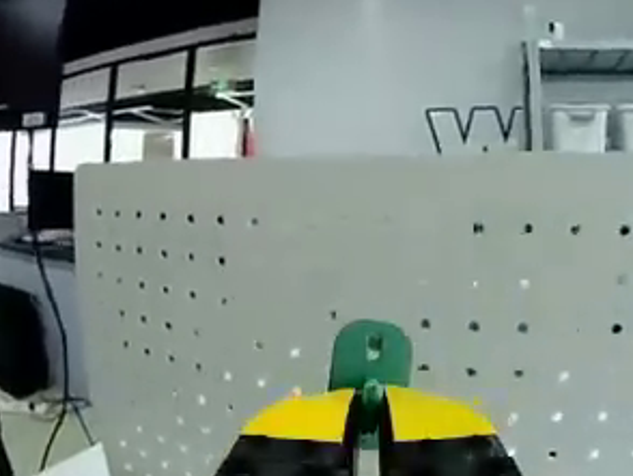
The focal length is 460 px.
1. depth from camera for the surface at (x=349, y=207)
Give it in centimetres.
24.5 centimetres.
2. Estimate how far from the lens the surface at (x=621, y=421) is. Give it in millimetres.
192 millimetres.
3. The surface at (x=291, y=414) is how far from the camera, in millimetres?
96 millimetres.
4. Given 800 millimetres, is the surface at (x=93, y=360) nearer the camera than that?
Yes.
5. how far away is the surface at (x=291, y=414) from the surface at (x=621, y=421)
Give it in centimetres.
20.3 centimetres.
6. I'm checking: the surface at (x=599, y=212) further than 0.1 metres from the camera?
Yes.
